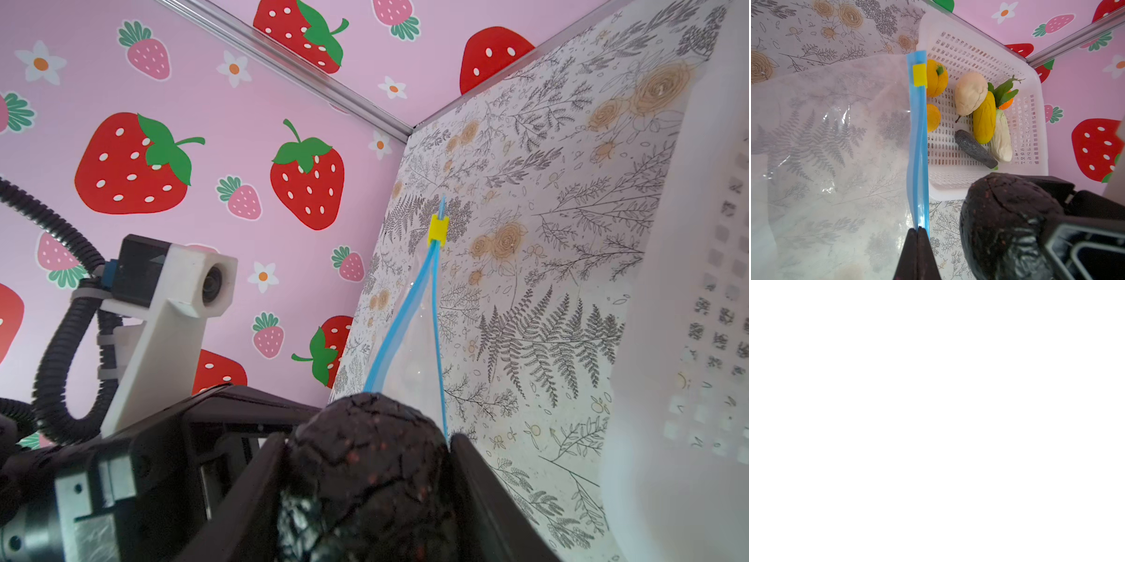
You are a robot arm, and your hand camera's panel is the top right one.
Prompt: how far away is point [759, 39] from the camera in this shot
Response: Close to 19.2 cm.

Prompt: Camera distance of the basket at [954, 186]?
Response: 24.0 cm.

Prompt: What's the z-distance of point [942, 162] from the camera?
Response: It's about 35.5 cm away.

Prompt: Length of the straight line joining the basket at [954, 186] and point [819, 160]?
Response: approx 21.0 cm

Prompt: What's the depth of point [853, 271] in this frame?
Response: It's 22.3 cm away.

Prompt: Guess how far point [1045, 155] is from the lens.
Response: It's 40.5 cm away.

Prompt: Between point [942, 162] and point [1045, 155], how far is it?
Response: Estimated: 24.7 cm.

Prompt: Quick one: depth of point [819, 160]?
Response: I'd say 21.5 cm.

